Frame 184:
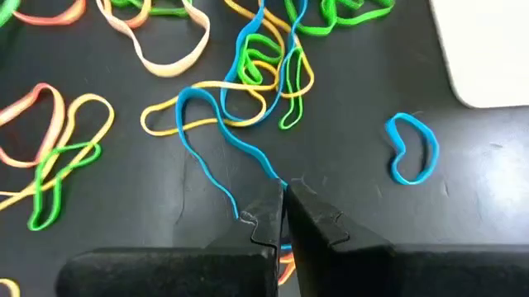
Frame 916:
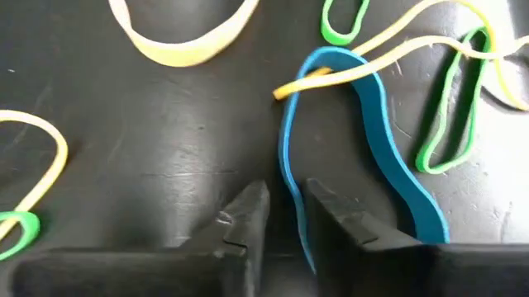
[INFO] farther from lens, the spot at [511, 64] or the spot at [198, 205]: The spot at [511, 64]
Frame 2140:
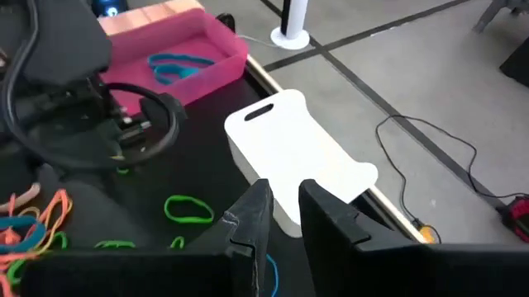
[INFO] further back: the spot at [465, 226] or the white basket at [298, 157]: The spot at [465, 226]
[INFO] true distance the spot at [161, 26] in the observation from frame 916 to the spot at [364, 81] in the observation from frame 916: 9.0 cm
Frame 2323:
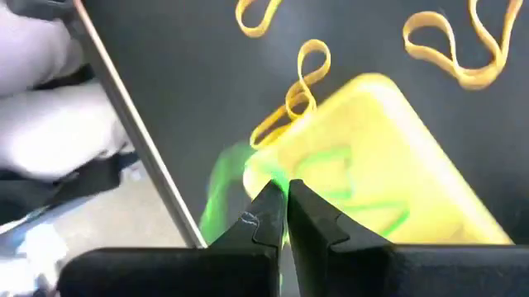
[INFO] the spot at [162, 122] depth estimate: 29.1 cm
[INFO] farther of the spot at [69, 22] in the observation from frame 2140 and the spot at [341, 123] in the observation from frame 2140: The spot at [341, 123] in the observation from frame 2140
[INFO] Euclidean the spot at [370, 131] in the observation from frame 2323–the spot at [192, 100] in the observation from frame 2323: 17.5 cm
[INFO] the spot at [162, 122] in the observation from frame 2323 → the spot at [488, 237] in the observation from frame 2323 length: 33.1 cm
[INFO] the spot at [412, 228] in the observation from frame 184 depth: 23.0 cm
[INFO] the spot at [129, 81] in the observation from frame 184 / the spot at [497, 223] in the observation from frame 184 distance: 35.1 cm
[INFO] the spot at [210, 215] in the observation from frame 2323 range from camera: 30.9 cm
